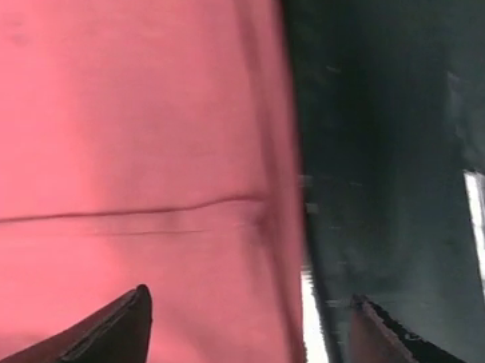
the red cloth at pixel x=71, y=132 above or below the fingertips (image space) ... above
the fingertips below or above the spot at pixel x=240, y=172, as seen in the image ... below
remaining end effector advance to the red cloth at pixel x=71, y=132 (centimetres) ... 10.2
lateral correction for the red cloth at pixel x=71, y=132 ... left
